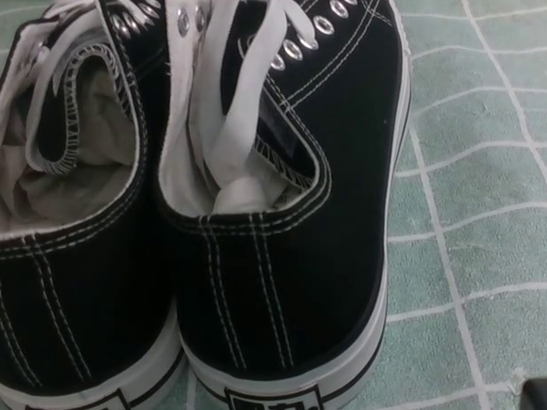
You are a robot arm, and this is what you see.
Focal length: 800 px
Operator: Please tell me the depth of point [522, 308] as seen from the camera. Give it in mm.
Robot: Looks like 277 millimetres.
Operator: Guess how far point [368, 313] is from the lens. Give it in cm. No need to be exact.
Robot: Around 24 centimetres.
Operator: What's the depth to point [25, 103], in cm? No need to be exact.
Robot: I'd say 26 centimetres.
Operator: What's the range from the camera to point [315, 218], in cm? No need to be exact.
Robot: Point [315, 218] sits about 21 centimetres away.
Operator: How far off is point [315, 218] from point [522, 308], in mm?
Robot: Just about 104 millimetres.
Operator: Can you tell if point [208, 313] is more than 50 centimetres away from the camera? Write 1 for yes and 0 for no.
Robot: 0
